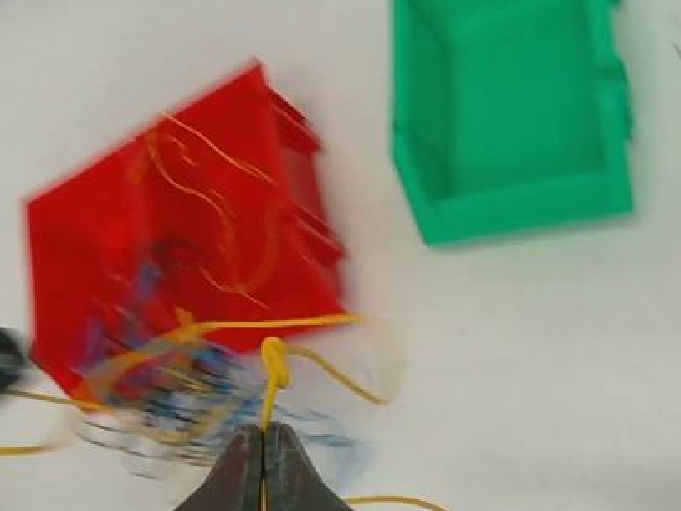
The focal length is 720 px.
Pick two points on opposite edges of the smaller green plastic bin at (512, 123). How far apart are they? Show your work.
Actual size ~ 12.5 cm
Edges: (394, 93), (628, 93)
Size in pixels = 628 - 394 = 234 px
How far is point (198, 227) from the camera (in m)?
0.559
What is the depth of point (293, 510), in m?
0.097
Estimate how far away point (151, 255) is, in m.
0.503
